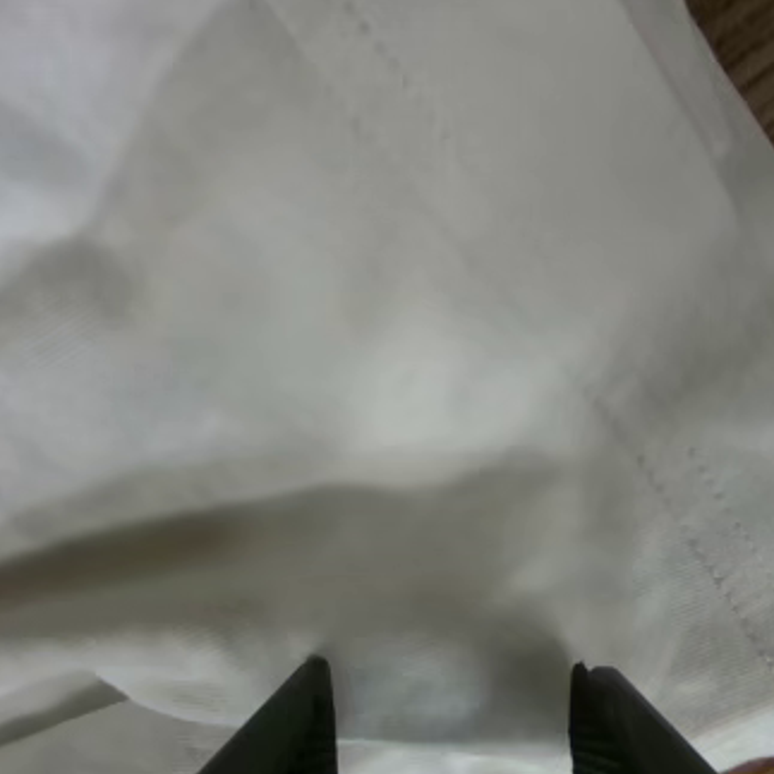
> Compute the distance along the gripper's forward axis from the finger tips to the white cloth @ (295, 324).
3 cm
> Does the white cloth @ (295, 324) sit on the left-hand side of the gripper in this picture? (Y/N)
Y
